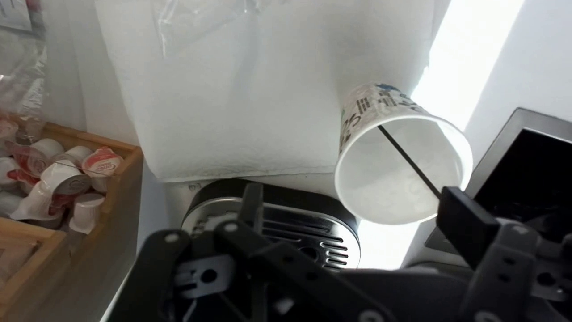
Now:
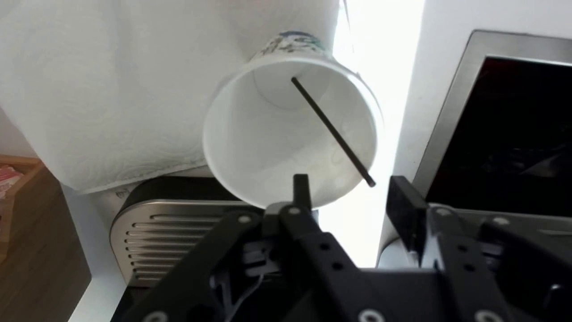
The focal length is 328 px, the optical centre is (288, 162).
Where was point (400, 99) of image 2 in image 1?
hidden
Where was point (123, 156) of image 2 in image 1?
[209, 156]
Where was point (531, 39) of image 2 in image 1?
[558, 121]
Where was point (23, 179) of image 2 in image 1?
[124, 161]
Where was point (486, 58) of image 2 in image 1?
[522, 130]
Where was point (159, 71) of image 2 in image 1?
[266, 93]
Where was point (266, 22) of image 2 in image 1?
[363, 72]
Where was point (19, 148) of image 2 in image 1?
[120, 134]
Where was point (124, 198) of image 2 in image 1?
[195, 191]
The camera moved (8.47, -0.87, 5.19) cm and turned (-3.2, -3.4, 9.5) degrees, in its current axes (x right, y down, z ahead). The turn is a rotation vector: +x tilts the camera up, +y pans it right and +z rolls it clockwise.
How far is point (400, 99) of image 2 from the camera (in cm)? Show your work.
Match in image 1: hidden, so can't triangulate
Estimated depth ≈ 26.6 cm
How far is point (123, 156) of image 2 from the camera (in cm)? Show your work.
Match in image 1: (209, 156)
Lens distortion: small
Without the rotation = (209, 156) rotated by (3.2, 3.4, -9.5) degrees = (228, 149)
Shift in x = 228 − 123 = 105 px
Pixels from centre = 228 − 288 = -60 px
Depth = (focal length × move right − pixels from centre × move ahead) / shift = (328 × 8.47 − (-60) × 5.19) / 105 = (2778.16 − (-311.4)) / 105 = 3089.56 / 105 = 29.4 cm
